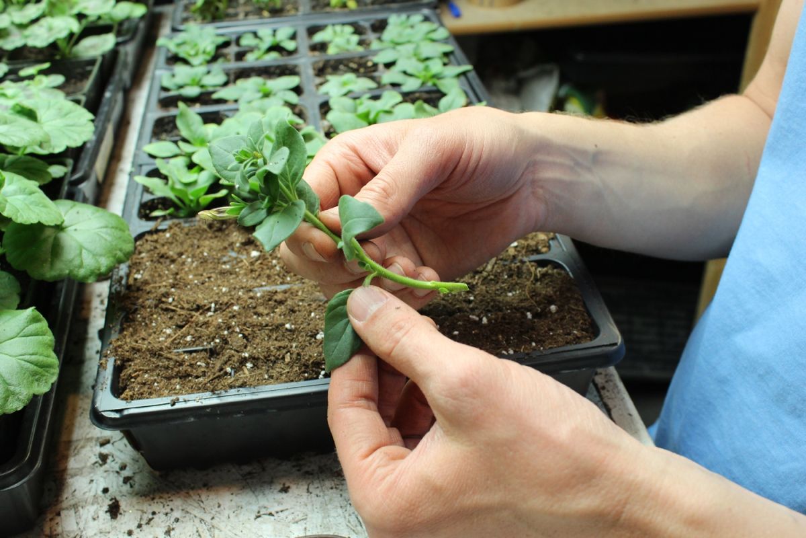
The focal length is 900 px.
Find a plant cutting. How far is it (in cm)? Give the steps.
Position in the image: (291, 205)
Edges: (233, 137), (359, 345)
Size in pixels = √((359 − 233)² + (345 − 137)²) = 243 px
Actual size ≈ 11.0 cm
Depth = focal length × actual size / size in pixels = 900 × 11.0 / 243 = 40.7 cm
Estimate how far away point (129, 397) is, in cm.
44.3
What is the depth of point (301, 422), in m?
0.459
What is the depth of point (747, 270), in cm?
45.2
